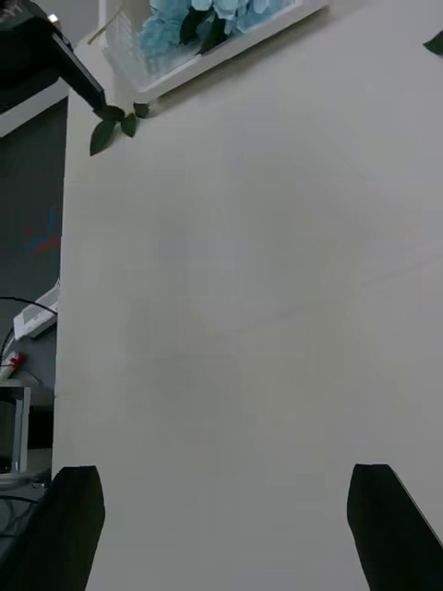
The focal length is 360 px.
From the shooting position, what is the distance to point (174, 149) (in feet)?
1.871

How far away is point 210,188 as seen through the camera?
1.645 feet

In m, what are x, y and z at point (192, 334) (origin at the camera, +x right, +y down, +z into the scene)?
(-0.028, 0.044, 0.421)

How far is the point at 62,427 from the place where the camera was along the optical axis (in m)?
0.449

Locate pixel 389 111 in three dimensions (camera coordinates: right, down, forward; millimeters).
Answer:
(206, -221, 428)

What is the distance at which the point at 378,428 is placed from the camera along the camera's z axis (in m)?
0.306

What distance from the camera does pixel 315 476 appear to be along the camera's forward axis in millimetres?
312

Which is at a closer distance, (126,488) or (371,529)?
(371,529)

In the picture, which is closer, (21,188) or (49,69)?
(49,69)

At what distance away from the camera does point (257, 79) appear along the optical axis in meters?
0.553

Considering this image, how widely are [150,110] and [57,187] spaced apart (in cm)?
158.9

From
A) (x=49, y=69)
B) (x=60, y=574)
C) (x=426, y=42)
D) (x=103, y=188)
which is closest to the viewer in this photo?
(x=60, y=574)

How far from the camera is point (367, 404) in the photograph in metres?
0.317

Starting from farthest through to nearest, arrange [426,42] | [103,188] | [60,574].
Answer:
[103,188] > [426,42] > [60,574]

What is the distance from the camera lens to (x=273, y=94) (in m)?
0.524

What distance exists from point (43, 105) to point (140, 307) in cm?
258.2

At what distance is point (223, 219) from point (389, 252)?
0.204 m

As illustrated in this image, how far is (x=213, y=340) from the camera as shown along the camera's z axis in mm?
406

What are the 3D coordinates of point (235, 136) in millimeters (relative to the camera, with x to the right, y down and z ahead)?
(28, -232, 523)

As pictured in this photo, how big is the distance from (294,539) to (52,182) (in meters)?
2.191

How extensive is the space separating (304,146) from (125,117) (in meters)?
0.367

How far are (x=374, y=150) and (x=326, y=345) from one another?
23.9 cm
